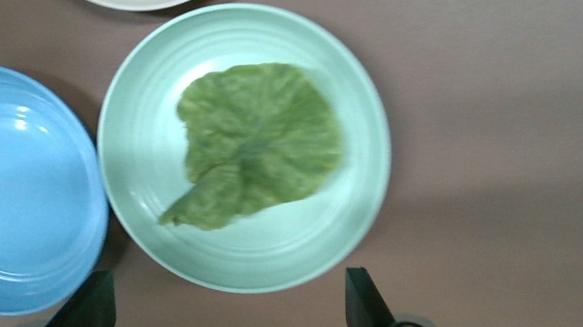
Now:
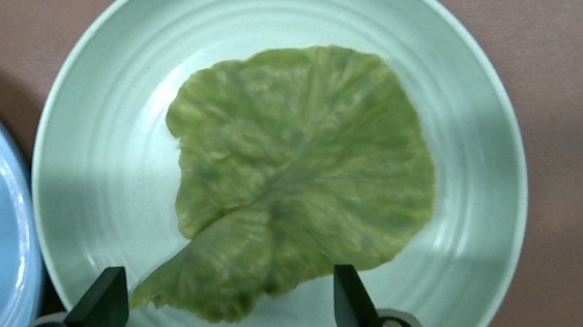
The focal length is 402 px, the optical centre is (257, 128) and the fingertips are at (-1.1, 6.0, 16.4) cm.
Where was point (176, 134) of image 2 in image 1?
[183, 119]
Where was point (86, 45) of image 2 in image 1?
[125, 68]
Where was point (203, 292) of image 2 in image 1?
[200, 213]
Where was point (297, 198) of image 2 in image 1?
[257, 156]
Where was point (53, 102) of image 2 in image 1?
[107, 103]
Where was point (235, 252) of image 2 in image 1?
[219, 189]
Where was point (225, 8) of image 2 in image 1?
[209, 40]
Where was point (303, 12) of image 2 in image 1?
[258, 41]
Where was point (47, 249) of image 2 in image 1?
[110, 192]
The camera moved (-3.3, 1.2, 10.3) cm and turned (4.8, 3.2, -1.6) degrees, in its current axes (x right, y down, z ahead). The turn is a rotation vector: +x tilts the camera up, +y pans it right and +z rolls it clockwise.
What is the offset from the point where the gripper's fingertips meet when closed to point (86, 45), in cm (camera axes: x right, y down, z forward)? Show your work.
Same point in image 1: (125, 68)
Lens distortion: small
Corrected for the turn = (125, 68) rotated by (-4.8, -3.2, 1.6) degrees = (102, 97)
Shift in y = 97 - 45 = 52 px
Pixels from centre = 97 - 128 = -31 px
Depth = (focal length * move down - pixels from centre * move ahead) / shift = (402 * 1.2 - (-31) * 10.3) / 52 = (482.4 - (-319.3)) / 52 = 801.7 / 52 = 15.4 cm
Right of the camera = (x - centre x) * depth / focal length = (86 - 257) * 15.4 / 402 = -6.6 cm
Down from the camera = (y - centre y) * depth / focal length = (45 - 128) * 15.4 / 402 = -3.2 cm
Offset = (right, down, depth) - fingertips = (-6.6, -3.2, 15.4) - (-1.1, 6.0, 16.4) = (-5.5, -9.2, -1.0) cm
Between the fingers? no
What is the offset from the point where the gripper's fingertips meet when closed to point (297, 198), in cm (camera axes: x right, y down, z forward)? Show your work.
Same point in image 1: (257, 156)
Lens distortion: small
Corrected for the turn = (257, 156) rotated by (-4.8, -3.2, 1.6) degrees = (233, 190)
Shift in x = 233 - 297 = -64 px
Pixels from centre = 233 - 257 = -24 px
Depth = (focal length * move right - pixels from centre * move ahead) / shift = (402 * (-3.3) - (-24) * 10.3) / (-64) = (-1326.6 - (-247.2)) / (-64) = -1079.4 / (-64) = 16.9 cm
Right of the camera = (x - centre x) * depth / focal length = (297 - 257) * 16.9 / 402 = 1.7 cm
Down from the camera = (y - centre y) * depth / focal length = (198 - 128) * 16.9 / 402 = 2.9 cm
Offset = (right, down, depth) - fingertips = (1.7, 2.9, 16.9) - (-1.1, 6.0, 16.4) = (2.8, -3.1, 0.5) cm
Between the fingers? no
